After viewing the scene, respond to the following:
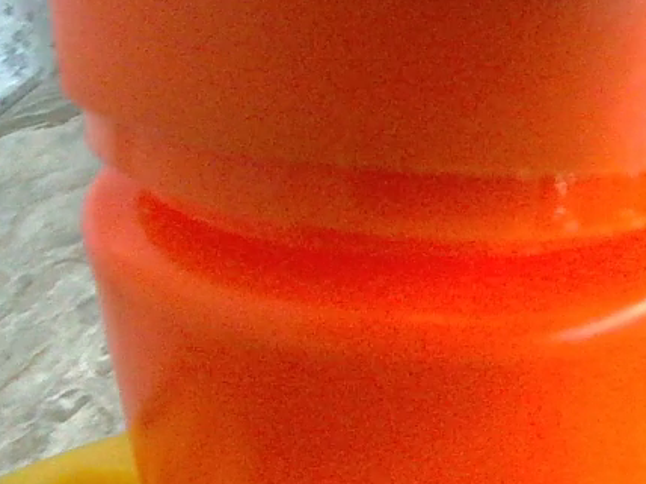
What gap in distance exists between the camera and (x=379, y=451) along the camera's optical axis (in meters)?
0.047

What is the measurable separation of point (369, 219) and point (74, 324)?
1.539 ft

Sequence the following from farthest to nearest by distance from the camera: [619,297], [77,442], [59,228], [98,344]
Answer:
[59,228], [98,344], [77,442], [619,297]

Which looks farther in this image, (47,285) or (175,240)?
(47,285)

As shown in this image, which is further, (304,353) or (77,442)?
(77,442)

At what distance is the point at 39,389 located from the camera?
434mm

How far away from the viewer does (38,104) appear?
62.5cm

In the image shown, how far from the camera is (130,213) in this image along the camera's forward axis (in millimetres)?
55

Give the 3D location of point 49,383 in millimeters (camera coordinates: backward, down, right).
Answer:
(-438, 98, -189)

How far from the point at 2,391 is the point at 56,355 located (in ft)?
0.129

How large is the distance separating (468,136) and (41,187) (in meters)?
0.576

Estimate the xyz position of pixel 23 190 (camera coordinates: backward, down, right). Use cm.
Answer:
(-54.7, -4.6, -26.0)

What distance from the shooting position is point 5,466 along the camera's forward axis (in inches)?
15.67

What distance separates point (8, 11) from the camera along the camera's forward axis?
0.583m

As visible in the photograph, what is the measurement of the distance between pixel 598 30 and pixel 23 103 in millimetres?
676

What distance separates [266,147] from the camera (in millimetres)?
44

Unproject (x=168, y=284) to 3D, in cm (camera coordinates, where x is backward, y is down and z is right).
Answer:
(-4.9, 0.3, -1.2)

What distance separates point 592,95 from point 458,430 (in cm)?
2.7

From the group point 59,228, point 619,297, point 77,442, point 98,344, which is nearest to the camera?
point 619,297

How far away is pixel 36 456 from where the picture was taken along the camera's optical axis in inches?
15.94

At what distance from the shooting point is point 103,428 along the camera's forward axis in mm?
423
